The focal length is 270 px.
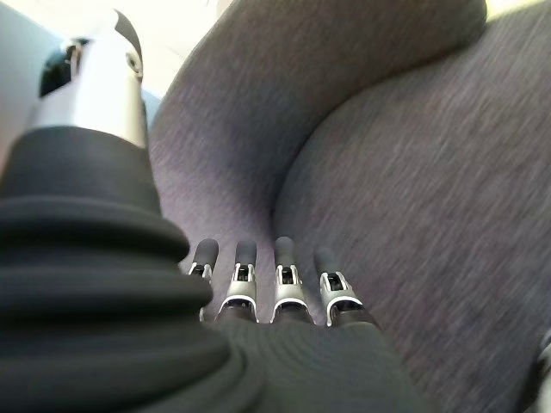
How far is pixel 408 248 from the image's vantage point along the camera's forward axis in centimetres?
36.5

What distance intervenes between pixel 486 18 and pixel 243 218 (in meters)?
0.568

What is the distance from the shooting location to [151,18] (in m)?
1.478

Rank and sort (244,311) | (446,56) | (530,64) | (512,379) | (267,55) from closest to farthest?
(244,311) → (512,379) → (530,64) → (446,56) → (267,55)

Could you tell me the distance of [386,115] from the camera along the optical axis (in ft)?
1.744

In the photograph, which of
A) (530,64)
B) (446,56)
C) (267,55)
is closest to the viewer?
(530,64)

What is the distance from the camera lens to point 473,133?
36.6 cm

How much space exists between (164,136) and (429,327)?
0.677 meters

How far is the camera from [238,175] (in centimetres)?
72.7

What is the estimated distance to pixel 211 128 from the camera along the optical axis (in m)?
0.735

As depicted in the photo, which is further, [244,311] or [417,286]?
[417,286]

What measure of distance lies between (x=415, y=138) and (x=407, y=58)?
0.659 ft

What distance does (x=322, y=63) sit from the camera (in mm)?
637

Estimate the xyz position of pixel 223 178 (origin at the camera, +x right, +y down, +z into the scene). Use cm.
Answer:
(-8.3, -3.4, 70.1)

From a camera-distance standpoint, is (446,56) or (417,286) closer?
(417,286)

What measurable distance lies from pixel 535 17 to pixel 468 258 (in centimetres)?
36.9

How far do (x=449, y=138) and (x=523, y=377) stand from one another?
0.287 meters

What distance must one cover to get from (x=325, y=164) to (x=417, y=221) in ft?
0.917

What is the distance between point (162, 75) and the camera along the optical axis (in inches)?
61.00

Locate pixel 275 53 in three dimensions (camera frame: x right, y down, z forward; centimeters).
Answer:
(5.3, -33.9, 66.5)

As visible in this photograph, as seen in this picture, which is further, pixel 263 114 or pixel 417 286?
pixel 263 114

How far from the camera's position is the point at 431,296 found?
31.8 cm

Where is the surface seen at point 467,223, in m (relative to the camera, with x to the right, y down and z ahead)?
(0.252, 0.038, 0.323)
